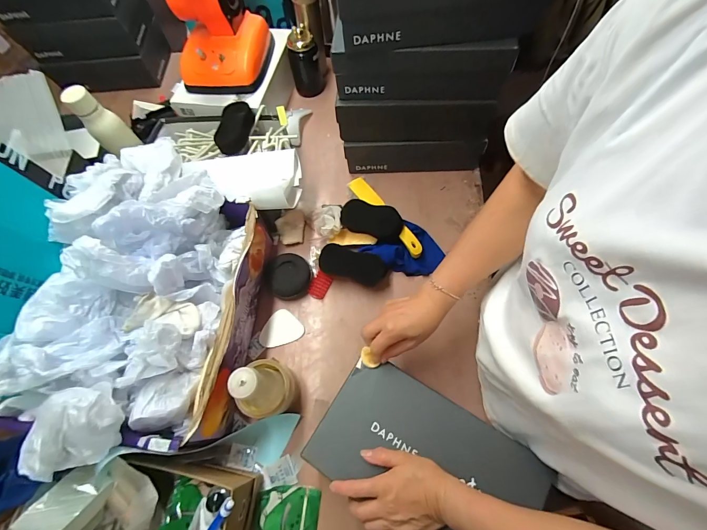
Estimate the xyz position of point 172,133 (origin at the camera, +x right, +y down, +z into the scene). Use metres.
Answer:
(-0.434, -0.315, 0.785)

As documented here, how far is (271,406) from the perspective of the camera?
50.7 centimetres

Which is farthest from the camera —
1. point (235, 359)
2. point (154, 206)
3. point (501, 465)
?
point (235, 359)

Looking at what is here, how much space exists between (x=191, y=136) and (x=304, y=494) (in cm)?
76.3

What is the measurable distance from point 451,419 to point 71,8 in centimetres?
120.4

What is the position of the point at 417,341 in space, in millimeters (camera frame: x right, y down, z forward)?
(93, 111, 475)

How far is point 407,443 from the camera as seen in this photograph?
1.504 ft

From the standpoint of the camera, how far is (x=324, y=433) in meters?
0.474

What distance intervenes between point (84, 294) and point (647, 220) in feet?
2.150

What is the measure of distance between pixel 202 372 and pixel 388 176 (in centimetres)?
56.2

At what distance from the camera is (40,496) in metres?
0.440

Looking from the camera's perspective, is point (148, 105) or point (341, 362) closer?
point (341, 362)

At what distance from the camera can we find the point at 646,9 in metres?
0.203

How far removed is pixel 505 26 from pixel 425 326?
482mm

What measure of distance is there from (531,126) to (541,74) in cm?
80.4

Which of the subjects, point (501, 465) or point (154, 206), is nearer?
point (501, 465)

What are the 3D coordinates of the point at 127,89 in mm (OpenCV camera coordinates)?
(-665, -514, 963)

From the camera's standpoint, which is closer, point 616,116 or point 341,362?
point 616,116

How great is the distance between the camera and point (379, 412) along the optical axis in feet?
1.576

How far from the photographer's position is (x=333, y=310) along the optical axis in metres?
0.647

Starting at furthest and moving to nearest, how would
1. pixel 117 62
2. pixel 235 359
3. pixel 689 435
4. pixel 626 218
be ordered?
pixel 117 62 > pixel 235 359 > pixel 626 218 > pixel 689 435

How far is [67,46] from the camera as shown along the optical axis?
32.58 inches

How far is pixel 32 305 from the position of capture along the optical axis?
454 millimetres
